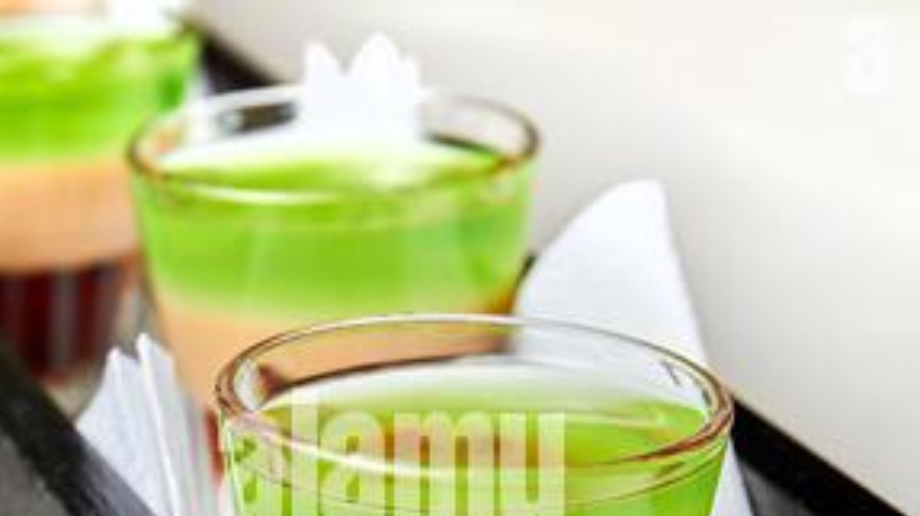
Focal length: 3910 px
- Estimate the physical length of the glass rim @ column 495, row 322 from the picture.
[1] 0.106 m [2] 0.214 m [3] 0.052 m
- 3
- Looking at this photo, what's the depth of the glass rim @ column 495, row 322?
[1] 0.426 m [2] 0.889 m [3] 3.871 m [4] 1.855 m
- 1
